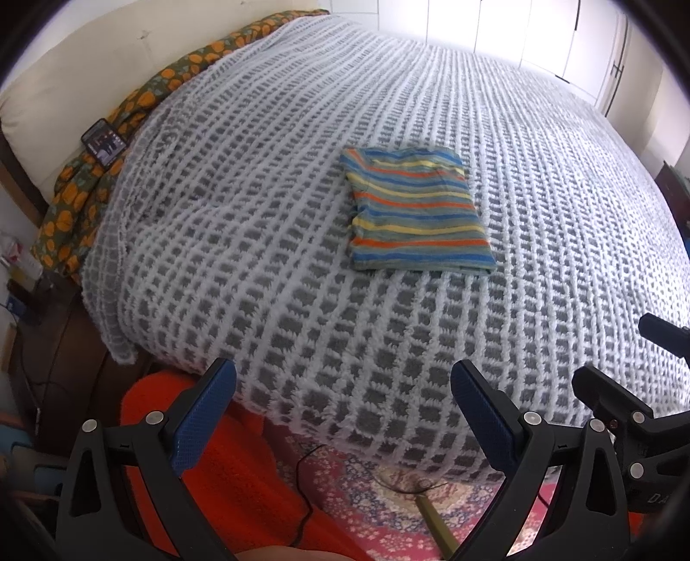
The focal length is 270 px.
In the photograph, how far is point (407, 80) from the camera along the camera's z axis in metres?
0.587

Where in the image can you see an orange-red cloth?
(240, 474)

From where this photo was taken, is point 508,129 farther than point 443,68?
No

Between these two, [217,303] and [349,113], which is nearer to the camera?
[217,303]

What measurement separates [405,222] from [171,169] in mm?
381

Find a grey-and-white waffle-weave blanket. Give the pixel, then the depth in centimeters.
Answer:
(301, 268), 31.6 centimeters

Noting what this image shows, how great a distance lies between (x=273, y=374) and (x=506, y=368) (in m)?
0.247

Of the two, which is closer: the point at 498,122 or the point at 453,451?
the point at 453,451

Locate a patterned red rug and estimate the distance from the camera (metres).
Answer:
[345, 487], 0.560 metres

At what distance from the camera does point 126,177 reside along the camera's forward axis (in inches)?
10.97

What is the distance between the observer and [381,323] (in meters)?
0.278

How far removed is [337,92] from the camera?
516mm

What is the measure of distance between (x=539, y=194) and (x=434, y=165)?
21.3cm

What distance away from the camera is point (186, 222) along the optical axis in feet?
1.151

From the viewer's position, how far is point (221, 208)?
1.210 feet

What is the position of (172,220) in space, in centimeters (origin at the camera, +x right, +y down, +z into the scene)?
(-27.0, -10.3, 34.8)

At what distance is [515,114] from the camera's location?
1.752 ft

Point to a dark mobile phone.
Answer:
[104, 141]

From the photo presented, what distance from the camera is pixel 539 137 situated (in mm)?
478

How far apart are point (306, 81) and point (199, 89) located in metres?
0.260

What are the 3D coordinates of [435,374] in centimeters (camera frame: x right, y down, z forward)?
(9.3, 8.9, 24.6)
